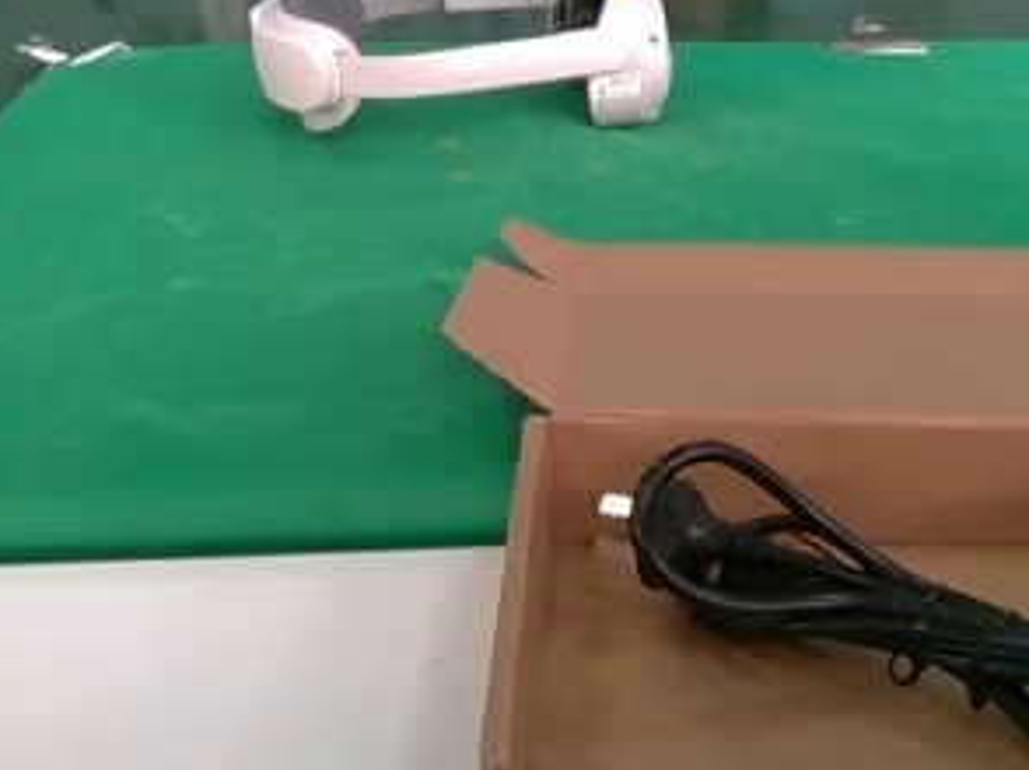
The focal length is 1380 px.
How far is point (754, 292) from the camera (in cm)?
64.9
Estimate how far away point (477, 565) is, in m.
0.466
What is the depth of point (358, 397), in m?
0.584
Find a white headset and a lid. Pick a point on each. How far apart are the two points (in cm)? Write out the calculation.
White headset: at (607, 40), depth ≈ 88.9 cm
Lid: at (838, 330), depth ≈ 60.7 cm
Offset across the image ≈ 20.8 cm
Depth offset = 88.9 - 60.7 = 28.2 cm
Distance = √(offset across the image² + depth offset²) = √(20.8² + 28.2²) = 35.0 cm
